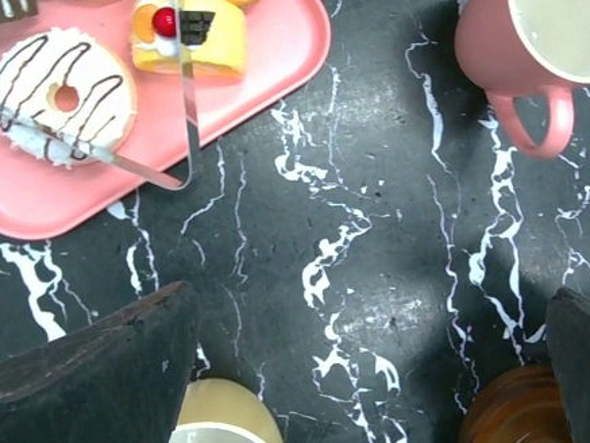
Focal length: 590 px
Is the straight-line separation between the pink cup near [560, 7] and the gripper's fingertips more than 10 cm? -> Yes.
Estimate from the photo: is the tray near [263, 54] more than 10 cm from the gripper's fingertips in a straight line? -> Yes.
